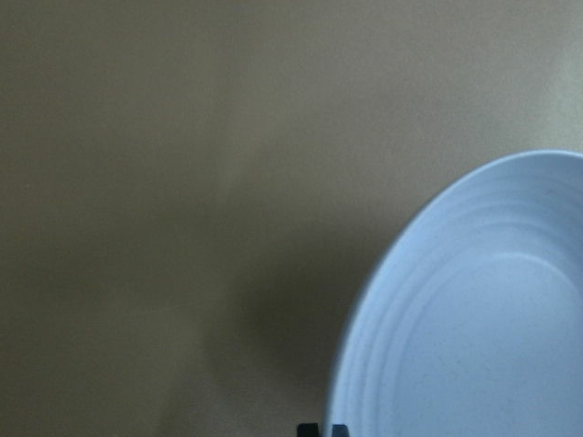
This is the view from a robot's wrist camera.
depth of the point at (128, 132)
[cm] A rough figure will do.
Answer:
It's roughly 19 cm from the lens.
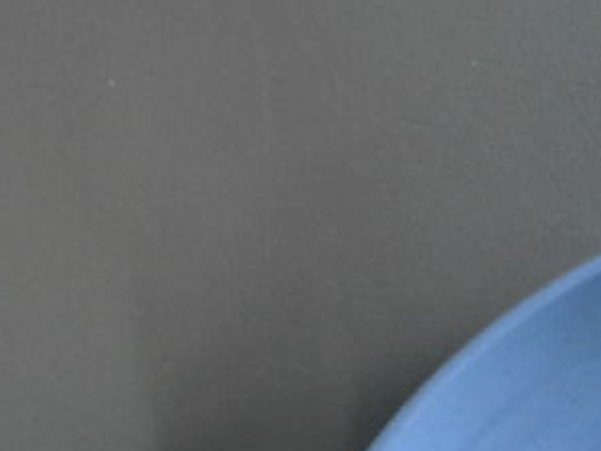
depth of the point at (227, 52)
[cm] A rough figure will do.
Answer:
It's roughly 19 cm from the lens.
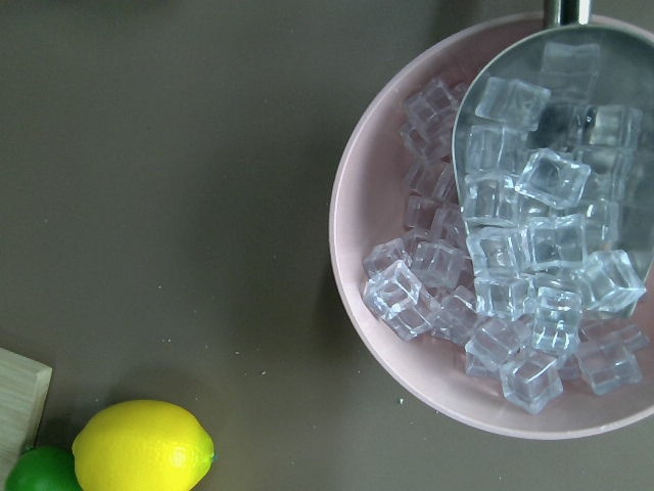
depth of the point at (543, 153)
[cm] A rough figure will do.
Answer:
It's roughly 23 cm from the lens.
